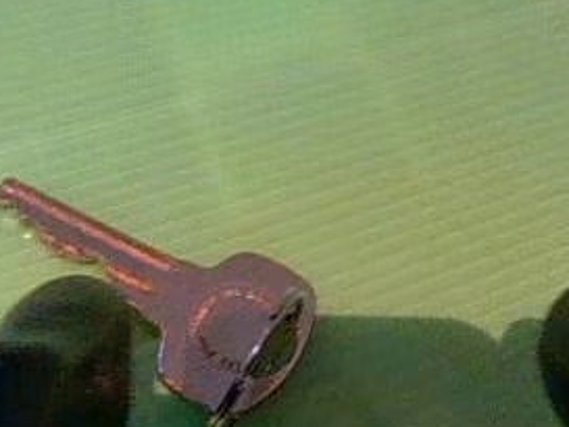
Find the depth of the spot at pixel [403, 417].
Approximately 11.5 centimetres.
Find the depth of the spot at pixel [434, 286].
Approximately 12.8 centimetres.
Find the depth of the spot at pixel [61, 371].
Approximately 8.2 centimetres.
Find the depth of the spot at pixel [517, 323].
Approximately 12.6 centimetres.
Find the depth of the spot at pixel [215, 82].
Approximately 14.6 centimetres.
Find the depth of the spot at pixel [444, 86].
Approximately 15.3 centimetres.
